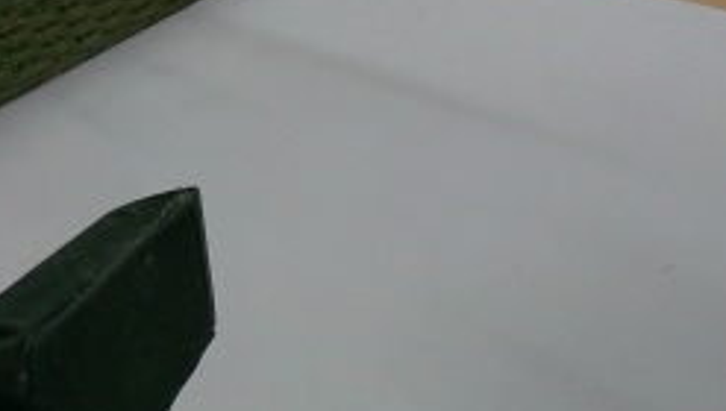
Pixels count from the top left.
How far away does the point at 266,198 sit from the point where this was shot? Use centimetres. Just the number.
34.2

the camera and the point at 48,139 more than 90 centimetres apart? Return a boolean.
false

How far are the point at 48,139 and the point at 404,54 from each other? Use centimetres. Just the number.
22.6

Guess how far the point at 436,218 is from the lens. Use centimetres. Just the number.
30.8

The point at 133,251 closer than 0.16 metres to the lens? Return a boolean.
true

